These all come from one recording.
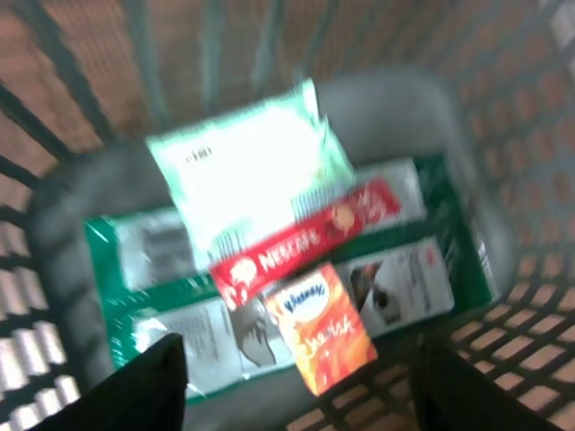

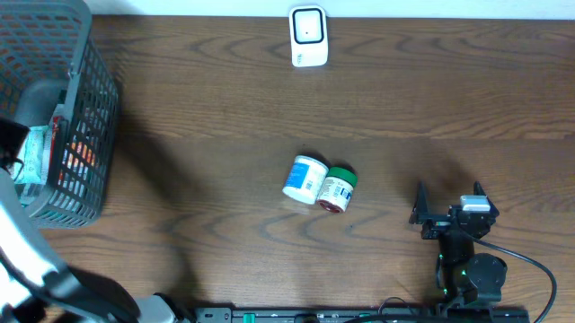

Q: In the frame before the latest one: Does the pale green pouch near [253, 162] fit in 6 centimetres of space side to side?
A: No
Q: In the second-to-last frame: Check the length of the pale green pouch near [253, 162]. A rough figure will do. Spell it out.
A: Thirteen centimetres
